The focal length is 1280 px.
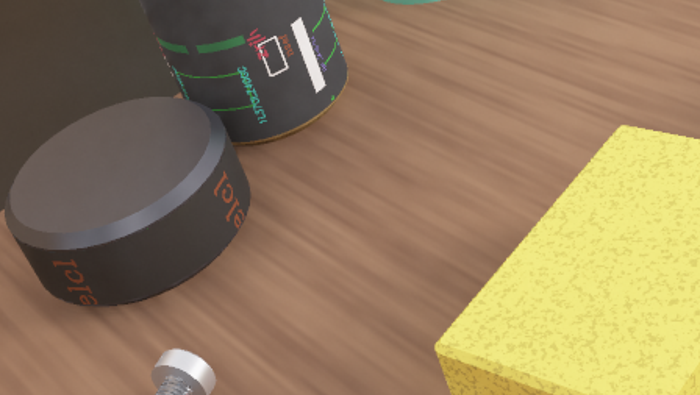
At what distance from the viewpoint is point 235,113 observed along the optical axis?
0.488 metres

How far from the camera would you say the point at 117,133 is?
47.0 cm

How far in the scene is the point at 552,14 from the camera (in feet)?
1.680

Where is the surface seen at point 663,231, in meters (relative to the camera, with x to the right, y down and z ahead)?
(0.084, 0.009, 0.345)

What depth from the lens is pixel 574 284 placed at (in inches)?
13.36

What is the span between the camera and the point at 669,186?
0.359 meters

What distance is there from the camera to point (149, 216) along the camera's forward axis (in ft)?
1.397

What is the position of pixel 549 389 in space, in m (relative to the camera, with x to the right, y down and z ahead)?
(0.049, 0.047, 0.315)

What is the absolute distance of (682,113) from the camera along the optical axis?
17.28 inches

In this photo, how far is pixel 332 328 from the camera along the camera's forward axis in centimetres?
40.6

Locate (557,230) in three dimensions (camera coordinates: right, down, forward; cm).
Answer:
(5.8, 0.9, 35.8)

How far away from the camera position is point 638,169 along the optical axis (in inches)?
14.51
